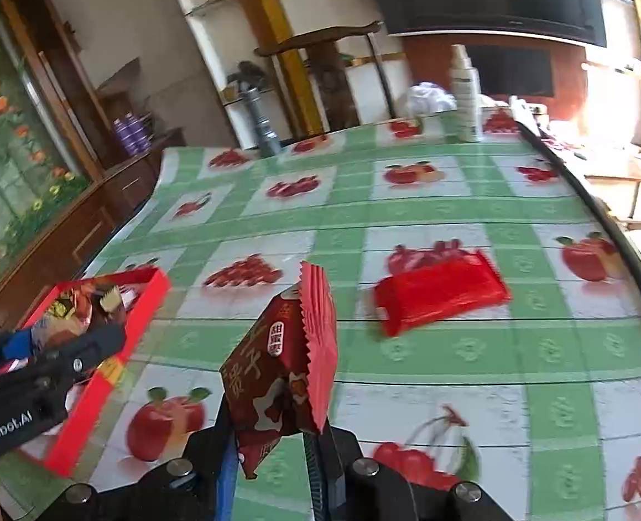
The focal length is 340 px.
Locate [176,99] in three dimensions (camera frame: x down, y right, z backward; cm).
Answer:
(-92.8, -75.1, -163.2)

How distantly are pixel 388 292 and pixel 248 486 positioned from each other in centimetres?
18.7

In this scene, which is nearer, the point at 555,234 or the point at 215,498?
the point at 215,498

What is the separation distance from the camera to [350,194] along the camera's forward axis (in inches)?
18.29

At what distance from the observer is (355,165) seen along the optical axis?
1.795ft

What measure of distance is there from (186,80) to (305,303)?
1.899m

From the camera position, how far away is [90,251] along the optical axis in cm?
122.2

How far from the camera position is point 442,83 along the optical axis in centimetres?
143.8

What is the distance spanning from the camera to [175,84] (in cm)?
157.7

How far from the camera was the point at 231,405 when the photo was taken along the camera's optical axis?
90mm

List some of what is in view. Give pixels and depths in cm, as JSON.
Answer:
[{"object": "dark red snack packet", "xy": [281, 377], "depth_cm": 8.4}, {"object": "white bag", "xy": [428, 98], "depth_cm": 135.5}, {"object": "grey bottle", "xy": [265, 128], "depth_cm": 67.0}, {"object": "loose red packet", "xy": [442, 291], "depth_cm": 26.4}, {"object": "white bottle", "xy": [467, 95], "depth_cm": 49.1}, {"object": "table", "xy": [442, 206], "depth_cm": 39.4}]

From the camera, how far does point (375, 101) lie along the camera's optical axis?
156.2 cm

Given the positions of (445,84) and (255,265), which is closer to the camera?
(255,265)

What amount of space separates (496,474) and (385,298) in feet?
0.547

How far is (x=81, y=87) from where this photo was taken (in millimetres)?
1239

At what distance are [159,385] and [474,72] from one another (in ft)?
2.058

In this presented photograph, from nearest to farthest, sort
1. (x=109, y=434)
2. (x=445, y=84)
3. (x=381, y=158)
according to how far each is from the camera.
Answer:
(x=109, y=434)
(x=381, y=158)
(x=445, y=84)

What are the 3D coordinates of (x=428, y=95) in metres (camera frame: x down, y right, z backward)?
(-0.750, 0.502, -1.357)
